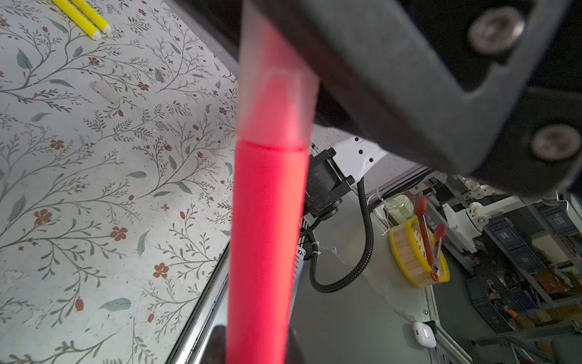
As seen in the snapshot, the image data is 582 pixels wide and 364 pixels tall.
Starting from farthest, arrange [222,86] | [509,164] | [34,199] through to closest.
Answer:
[222,86], [34,199], [509,164]

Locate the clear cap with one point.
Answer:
(273, 104)

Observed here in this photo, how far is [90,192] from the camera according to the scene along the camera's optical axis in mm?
291

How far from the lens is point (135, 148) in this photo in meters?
0.363

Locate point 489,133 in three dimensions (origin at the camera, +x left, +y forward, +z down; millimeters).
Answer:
(-43, 67, -10)

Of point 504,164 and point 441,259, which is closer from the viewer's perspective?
point 504,164

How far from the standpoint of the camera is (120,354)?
0.798 feet

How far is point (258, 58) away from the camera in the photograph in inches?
1.95

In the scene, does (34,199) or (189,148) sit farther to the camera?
(189,148)

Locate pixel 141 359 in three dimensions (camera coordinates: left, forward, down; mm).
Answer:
(149, 254, 165)

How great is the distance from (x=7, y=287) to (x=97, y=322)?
0.262 feet

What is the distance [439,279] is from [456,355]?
158 mm

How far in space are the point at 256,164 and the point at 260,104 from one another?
0.035 feet

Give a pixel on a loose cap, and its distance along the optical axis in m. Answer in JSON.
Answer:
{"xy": [107, 92], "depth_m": 0.371}

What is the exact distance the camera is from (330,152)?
1.361 feet

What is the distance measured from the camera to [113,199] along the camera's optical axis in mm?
307

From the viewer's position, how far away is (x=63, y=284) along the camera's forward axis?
234 mm

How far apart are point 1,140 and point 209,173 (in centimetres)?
25.7

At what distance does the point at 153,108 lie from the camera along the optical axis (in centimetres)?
42.2
